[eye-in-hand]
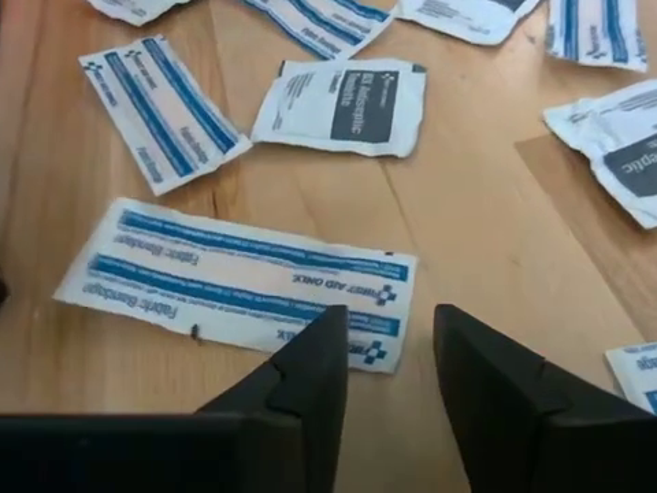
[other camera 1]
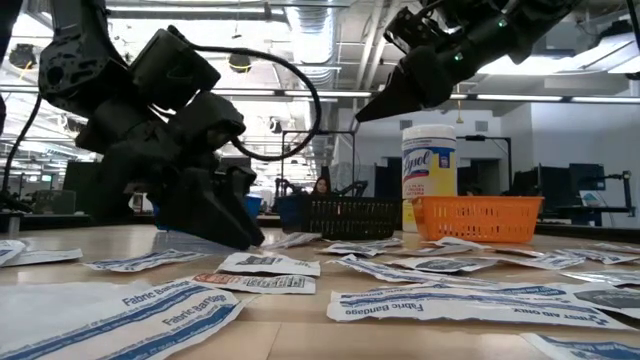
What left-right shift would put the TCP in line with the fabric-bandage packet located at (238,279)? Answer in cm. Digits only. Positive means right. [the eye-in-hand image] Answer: -4.2
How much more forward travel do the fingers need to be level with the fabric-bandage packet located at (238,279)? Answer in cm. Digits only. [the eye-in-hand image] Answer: 1.8
